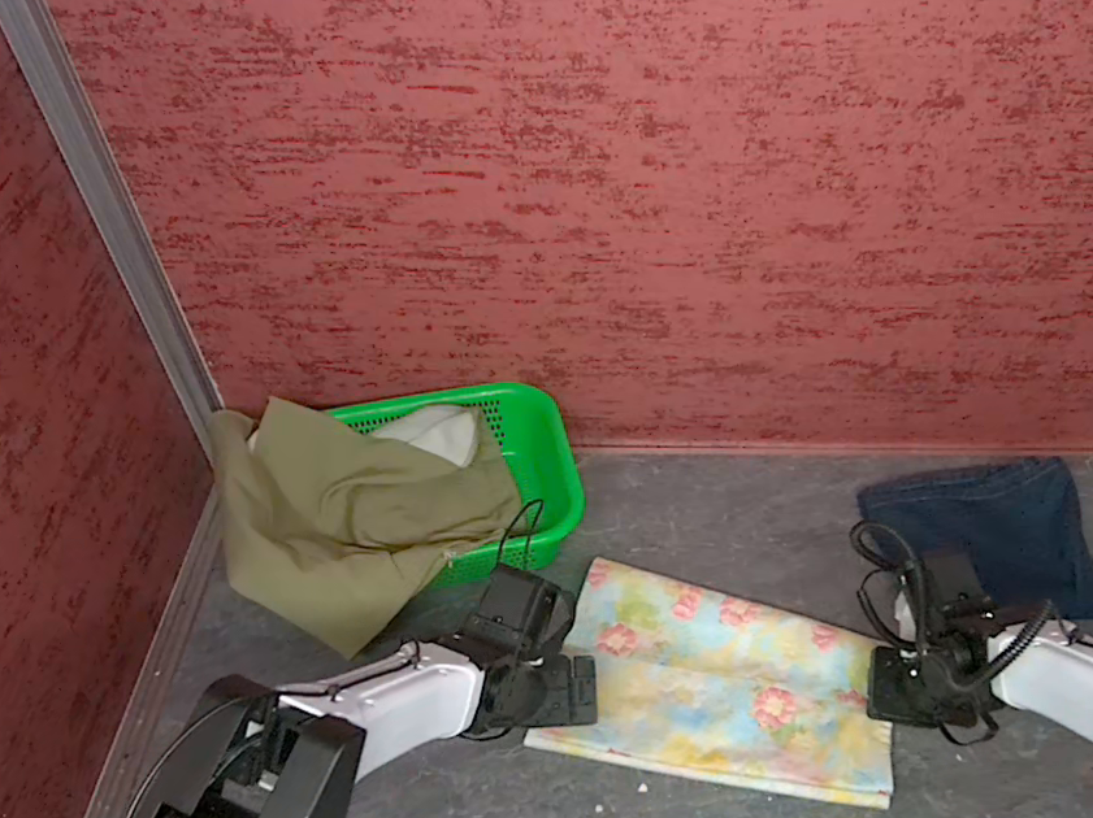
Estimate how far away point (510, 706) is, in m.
0.76
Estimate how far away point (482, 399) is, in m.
1.18
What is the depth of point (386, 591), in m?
0.98
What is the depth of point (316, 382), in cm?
119.4
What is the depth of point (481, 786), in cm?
93.9
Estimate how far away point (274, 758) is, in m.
0.54
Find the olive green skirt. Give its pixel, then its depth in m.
(334, 526), 1.141 m
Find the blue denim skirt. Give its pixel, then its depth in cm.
(1032, 536), 111.0 cm
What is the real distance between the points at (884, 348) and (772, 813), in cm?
57.0
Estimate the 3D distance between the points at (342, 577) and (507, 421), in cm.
32.4
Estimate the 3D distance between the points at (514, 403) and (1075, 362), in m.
0.70
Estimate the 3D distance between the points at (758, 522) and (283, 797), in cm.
77.7
